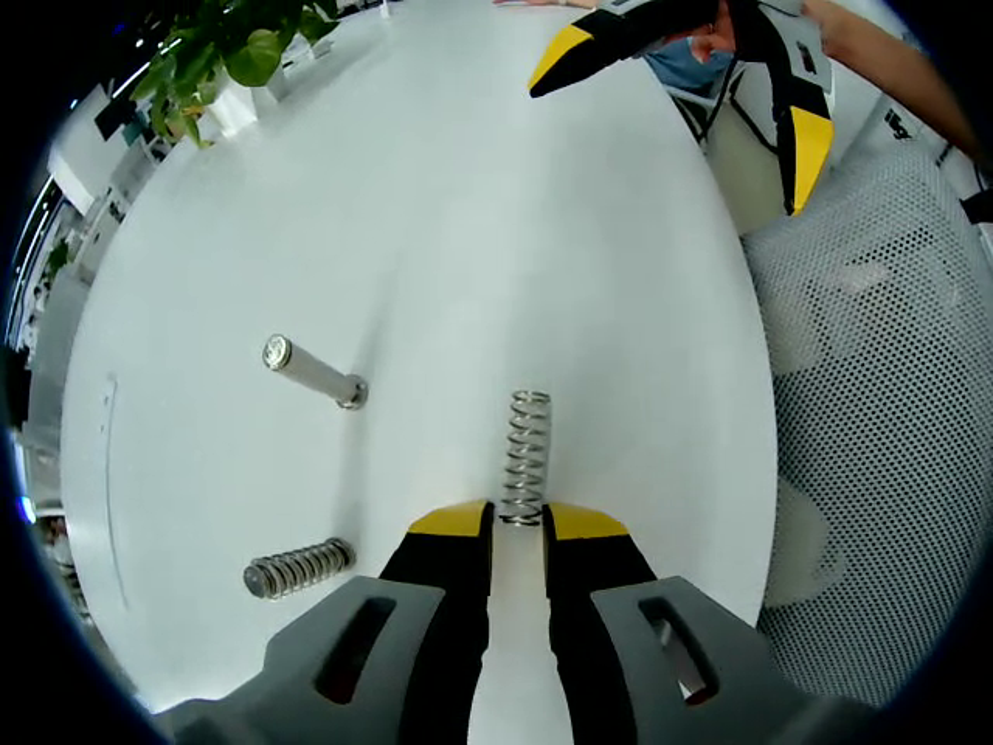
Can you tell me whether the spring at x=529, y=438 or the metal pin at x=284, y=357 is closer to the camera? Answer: The metal pin
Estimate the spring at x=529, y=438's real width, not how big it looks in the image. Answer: 0.6 inches
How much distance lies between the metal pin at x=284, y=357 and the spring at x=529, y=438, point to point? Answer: 3.6 inches
